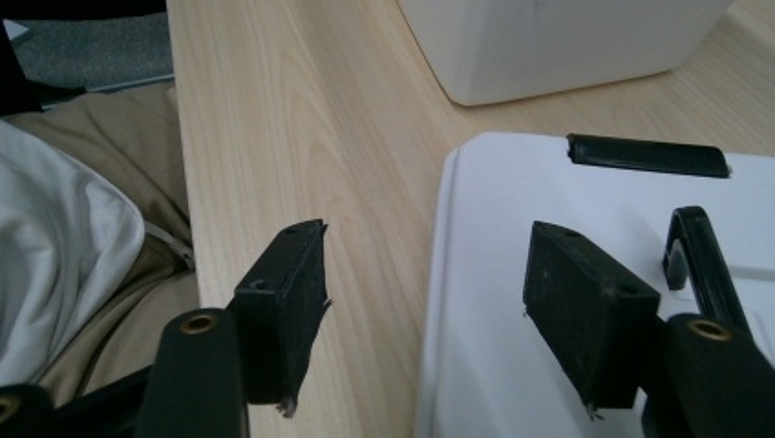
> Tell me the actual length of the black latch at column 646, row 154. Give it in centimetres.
Somewhere around 7.0 cm.
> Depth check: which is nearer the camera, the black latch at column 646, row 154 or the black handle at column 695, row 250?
It's the black handle.
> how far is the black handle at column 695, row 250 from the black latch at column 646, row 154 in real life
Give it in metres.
Best guess: 0.084 m.
